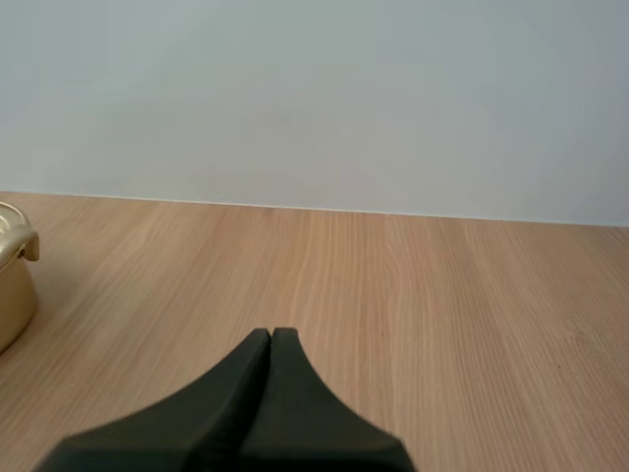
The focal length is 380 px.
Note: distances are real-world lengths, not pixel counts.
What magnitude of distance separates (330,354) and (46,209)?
1.267 ft

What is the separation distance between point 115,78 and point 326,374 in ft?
1.156

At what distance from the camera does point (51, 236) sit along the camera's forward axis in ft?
1.304

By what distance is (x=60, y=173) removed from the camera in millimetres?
457

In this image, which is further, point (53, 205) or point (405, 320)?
point (53, 205)

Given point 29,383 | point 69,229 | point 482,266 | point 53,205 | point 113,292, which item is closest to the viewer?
point 29,383

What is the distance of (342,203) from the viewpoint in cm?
43.4

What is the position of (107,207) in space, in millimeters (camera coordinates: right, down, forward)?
(-247, -38, 447)

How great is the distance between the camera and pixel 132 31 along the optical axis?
35.4 centimetres

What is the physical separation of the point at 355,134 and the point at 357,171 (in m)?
0.041

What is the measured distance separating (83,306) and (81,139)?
0.216 m

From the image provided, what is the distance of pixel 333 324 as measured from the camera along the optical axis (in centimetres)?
29.6

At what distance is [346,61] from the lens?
348 mm

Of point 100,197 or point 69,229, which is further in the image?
point 100,197

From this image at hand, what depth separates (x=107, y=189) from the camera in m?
0.462

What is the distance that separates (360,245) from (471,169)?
14.1 centimetres

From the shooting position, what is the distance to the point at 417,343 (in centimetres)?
28.0

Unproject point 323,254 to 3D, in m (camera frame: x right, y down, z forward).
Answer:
(0.007, 0.014, 0.372)

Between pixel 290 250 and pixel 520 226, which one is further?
pixel 520 226

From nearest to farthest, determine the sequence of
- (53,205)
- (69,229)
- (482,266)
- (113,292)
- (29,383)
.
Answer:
(29,383)
(113,292)
(482,266)
(69,229)
(53,205)

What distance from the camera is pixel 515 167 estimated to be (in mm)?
387

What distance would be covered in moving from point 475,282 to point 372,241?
0.105m

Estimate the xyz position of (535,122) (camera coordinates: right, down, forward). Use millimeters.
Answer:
(208, -112, 359)
